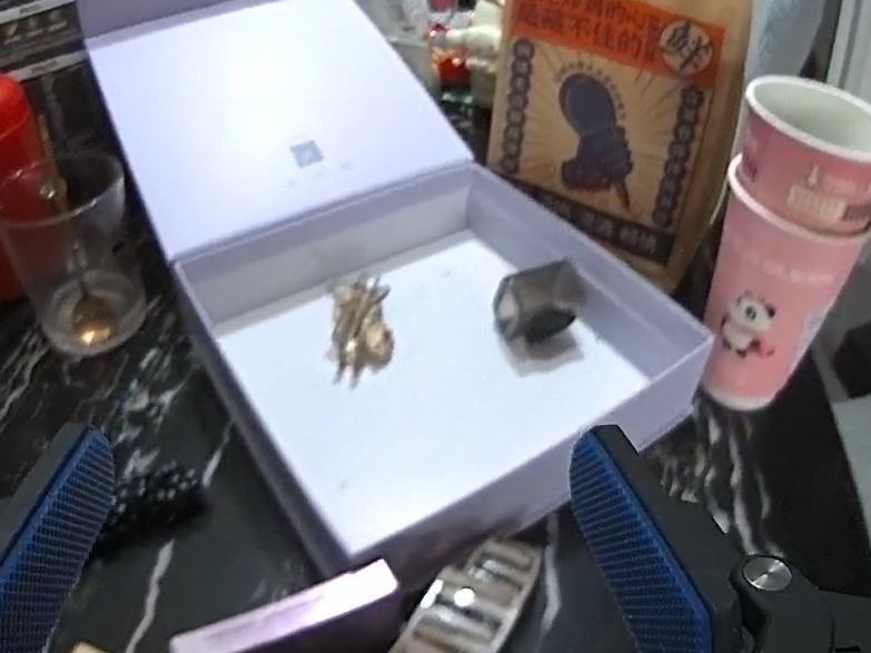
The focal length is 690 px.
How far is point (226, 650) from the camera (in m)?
0.219
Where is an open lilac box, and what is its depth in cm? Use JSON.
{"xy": [524, 473], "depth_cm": 27.7}
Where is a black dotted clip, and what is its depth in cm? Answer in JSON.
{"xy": [146, 501], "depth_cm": 31.0}
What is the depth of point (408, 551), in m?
0.262
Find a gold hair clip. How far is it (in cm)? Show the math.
Location: (363, 334)
Opposite edges: (361, 276), (361, 377)
Span in the image = 377 - 276 = 101 px
True span ~ 6.1 cm
Depth = focal length * true span / span in the image = 690 * 6.1 / 101 = 41.7 cm
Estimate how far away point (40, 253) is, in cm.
37.1
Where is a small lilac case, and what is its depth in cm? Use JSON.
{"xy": [285, 629], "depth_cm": 22.7}
